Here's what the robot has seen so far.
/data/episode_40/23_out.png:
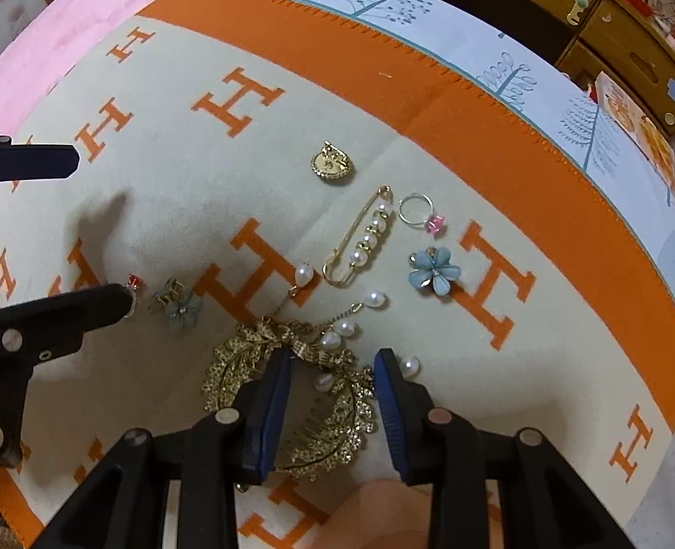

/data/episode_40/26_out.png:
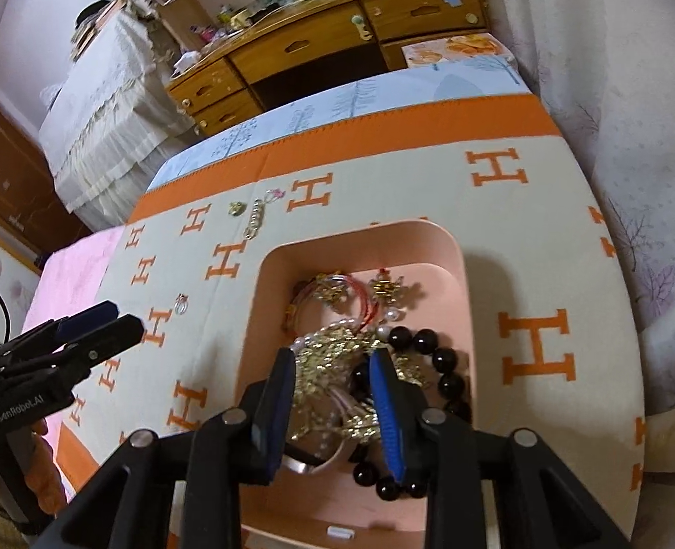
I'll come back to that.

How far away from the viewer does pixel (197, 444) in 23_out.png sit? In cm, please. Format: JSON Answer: {"answer_cm": 6.2}
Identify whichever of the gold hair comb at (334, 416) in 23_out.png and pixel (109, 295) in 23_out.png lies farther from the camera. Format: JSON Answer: {"answer": "gold hair comb at (334, 416) in 23_out.png"}
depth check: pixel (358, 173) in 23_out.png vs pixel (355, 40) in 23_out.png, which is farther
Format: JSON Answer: {"answer": "pixel (355, 40) in 23_out.png"}
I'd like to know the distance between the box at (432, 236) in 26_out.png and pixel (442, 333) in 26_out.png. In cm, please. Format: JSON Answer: {"answer_cm": 5.8}
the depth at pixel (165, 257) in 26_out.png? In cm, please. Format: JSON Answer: {"answer_cm": 35.8}
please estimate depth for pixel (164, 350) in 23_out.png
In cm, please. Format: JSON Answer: {"answer_cm": 12.6}
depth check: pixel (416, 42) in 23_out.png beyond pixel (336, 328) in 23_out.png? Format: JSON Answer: {"answer": true}
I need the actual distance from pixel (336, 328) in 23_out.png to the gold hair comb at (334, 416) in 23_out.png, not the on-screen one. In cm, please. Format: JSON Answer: {"answer_cm": 3.8}
